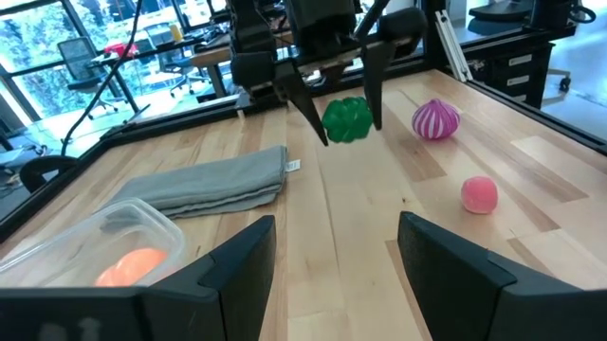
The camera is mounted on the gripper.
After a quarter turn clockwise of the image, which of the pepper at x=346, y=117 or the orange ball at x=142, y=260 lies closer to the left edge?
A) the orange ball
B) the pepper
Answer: A)
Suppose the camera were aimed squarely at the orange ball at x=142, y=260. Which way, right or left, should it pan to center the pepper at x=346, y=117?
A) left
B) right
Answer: B)
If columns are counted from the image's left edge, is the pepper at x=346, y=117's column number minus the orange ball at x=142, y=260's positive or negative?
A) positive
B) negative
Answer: A)
